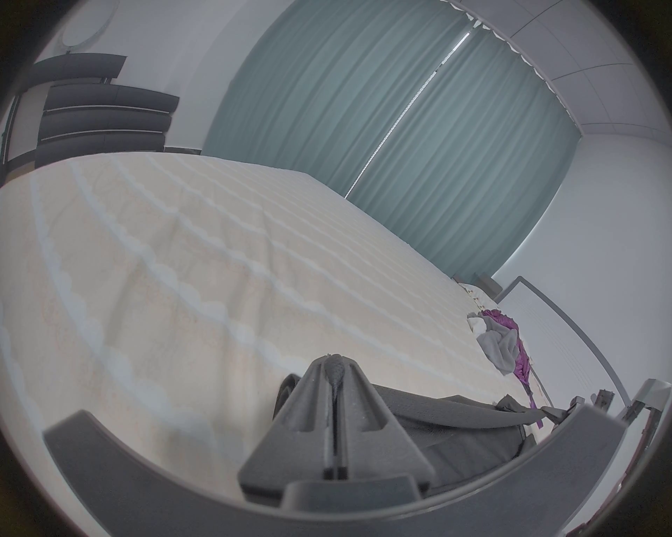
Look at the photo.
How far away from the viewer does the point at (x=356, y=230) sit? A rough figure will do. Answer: 0.6 m
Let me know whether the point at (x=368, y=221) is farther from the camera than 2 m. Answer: nope
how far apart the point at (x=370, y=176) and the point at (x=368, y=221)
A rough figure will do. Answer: 0.7 m
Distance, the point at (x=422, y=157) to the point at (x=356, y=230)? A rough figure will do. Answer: 1.3 m
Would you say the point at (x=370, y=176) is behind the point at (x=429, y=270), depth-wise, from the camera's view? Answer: yep
